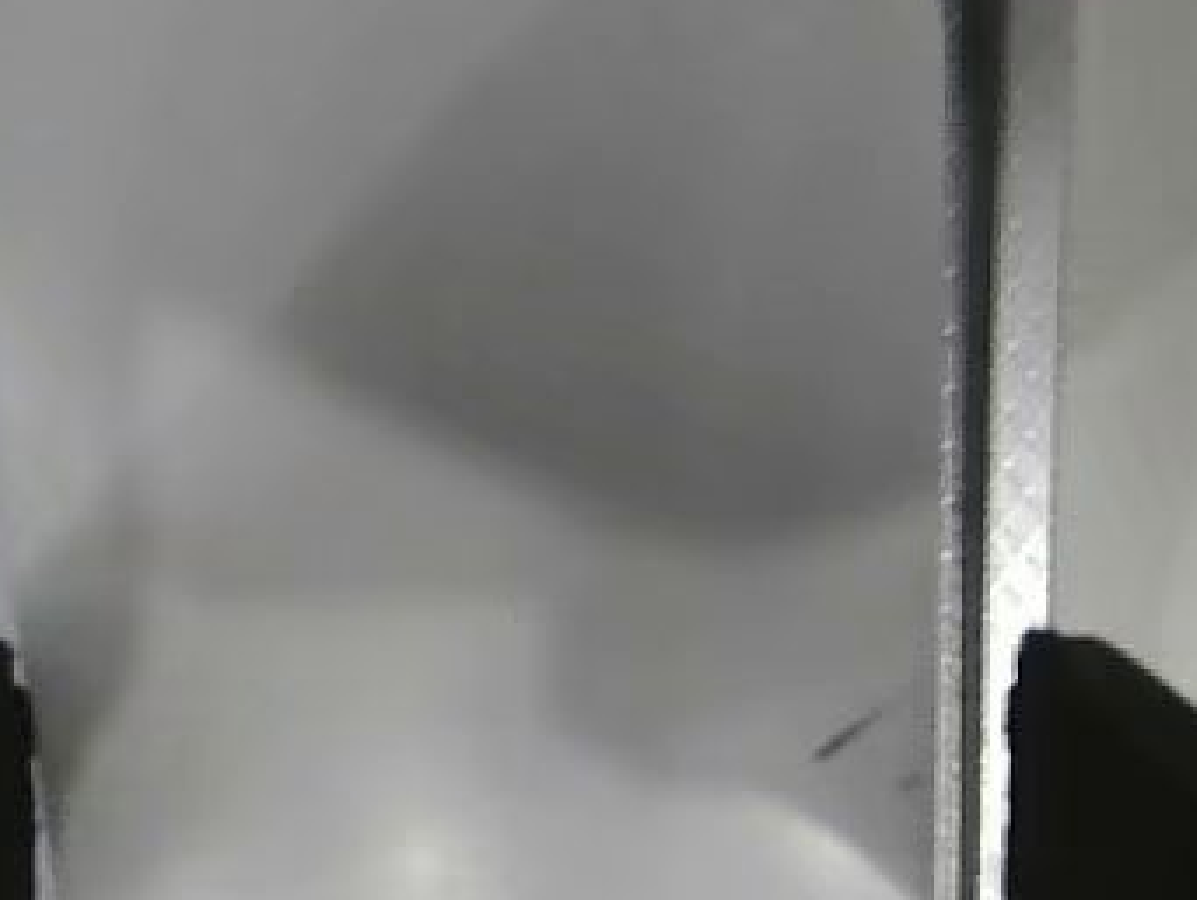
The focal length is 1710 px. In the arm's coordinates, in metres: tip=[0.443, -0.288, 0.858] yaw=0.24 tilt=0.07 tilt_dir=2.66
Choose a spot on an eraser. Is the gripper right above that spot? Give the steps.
Eraser: at (449, 313)
Spot straight below the gripper: (509, 751)
Error right in the picture ~ -0.005 m
Error up in the picture ~ 0.032 m
Picture right, in the arm's axes = (cos(yaw), sin(yaw)) = (cos(0.24), sin(0.24)) = (0.971, 0.238)
Picture up, in the arm's axes = (-sin(yaw), cos(yaw)) = (-0.238, 0.971)
Move = error right * picture right + error up * picture up = -0.005 * (0.971, 0.238) + 0.032 * (-0.238, 0.971) = (-0.012, 0.030) m
New position = tip + move = (0.443, -0.288) + (-0.012, 0.030) = (0.431, -0.258) m
Length of the move = sqrt((-0.012)**2 + 0.030**2) = 0.032 m
Lined up (within 0.02 m)? 0.032 >= 0.02, so no
